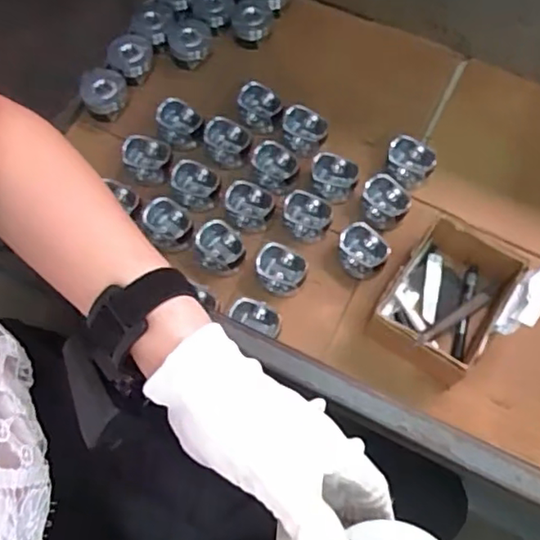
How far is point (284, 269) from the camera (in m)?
0.911
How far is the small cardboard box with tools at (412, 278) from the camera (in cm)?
90.1
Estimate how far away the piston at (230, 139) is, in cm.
102.0
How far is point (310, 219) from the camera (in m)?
0.956
